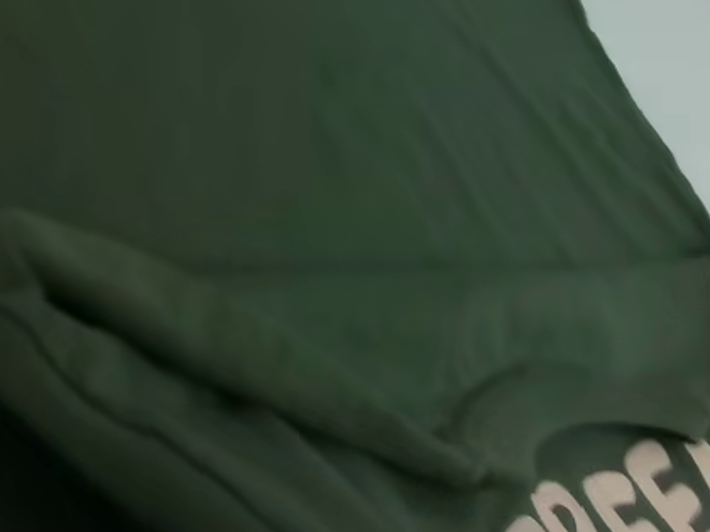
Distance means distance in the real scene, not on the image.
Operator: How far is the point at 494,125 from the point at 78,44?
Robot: 22.6 cm
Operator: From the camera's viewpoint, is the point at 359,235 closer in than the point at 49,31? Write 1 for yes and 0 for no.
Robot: 0
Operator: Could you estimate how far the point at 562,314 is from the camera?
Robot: 42.7 cm
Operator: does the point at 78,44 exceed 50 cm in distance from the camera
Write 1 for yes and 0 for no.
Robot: 0
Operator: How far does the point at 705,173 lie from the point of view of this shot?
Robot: 65.0 cm
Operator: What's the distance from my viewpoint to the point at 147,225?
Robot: 30.1 cm
